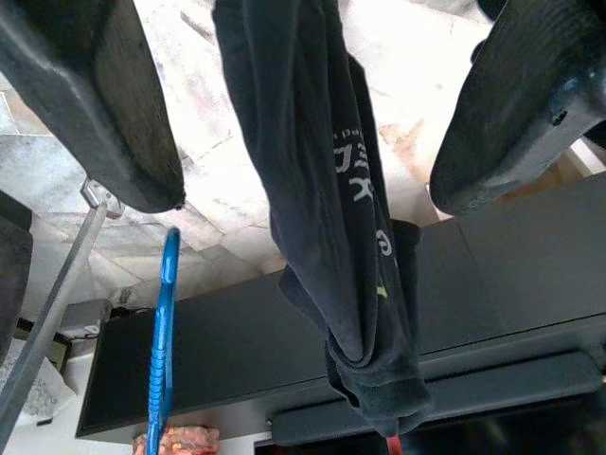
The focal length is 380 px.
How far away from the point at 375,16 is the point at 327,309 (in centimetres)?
78.9

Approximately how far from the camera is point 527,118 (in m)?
0.064

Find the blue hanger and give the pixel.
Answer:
(162, 332)

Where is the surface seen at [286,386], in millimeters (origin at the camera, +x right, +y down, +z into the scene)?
(-38, 349, 873)

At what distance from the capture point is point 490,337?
0.779 metres

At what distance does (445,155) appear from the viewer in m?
0.098

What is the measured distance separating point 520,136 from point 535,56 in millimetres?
13

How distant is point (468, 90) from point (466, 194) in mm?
23

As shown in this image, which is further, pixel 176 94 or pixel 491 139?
pixel 176 94

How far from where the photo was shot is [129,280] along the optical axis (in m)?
1.450

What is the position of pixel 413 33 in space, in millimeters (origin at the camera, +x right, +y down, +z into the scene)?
(236, -430, 803)

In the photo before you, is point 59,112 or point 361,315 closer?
point 59,112

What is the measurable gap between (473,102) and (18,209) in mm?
1268

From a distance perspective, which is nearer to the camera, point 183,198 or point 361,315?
point 183,198

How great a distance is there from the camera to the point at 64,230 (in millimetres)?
1177

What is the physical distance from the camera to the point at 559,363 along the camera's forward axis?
82.6 centimetres

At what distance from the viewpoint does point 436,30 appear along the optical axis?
0.805 meters

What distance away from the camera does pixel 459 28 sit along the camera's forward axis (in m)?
0.809
